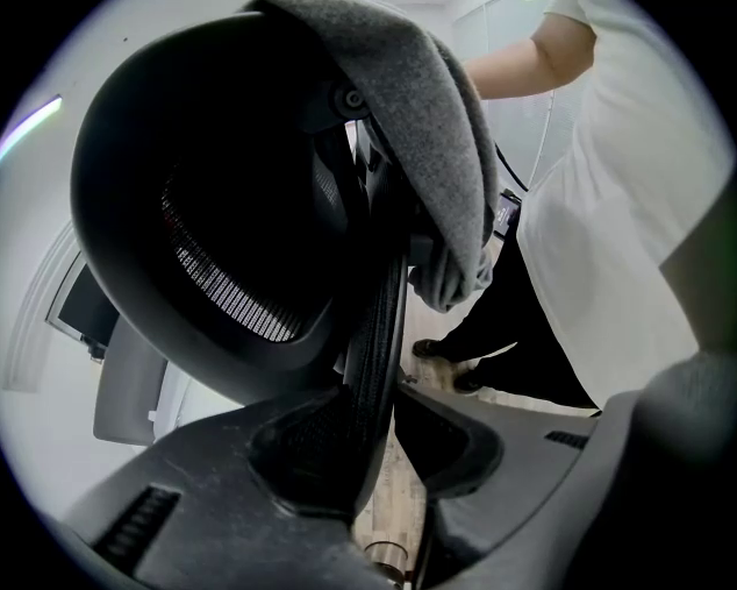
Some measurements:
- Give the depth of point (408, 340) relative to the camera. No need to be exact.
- Approximately 119 centimeters.
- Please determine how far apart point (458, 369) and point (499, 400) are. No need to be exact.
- Approximately 34 centimeters.
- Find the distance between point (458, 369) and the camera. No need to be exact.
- Approximately 103 centimeters.
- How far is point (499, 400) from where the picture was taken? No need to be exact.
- Approximately 85 centimeters.
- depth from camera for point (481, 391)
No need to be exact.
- Approximately 90 centimeters.
